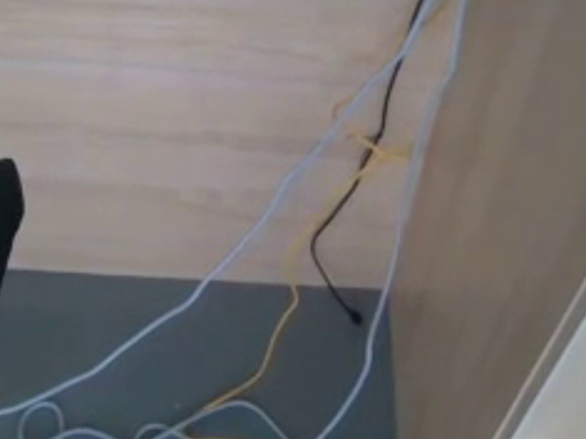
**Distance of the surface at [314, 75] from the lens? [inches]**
41.3 inches.

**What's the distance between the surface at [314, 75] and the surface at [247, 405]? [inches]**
19.5 inches.

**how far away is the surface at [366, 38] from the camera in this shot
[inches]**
39.5 inches.

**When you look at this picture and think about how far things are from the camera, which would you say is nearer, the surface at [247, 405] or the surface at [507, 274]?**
The surface at [507, 274].

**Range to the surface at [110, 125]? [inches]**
44.2 inches.

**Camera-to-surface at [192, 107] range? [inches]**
43.1 inches.

